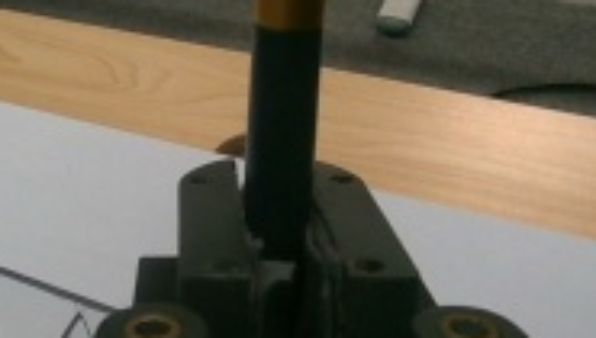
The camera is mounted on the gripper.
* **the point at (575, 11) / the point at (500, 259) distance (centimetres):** 142
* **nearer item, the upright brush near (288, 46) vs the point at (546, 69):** upright brush near (288, 46)
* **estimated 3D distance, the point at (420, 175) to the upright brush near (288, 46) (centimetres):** 28
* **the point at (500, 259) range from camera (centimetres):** 30
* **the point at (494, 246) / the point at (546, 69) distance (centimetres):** 124
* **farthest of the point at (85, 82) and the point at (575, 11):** point at (575, 11)
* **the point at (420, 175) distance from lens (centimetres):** 36
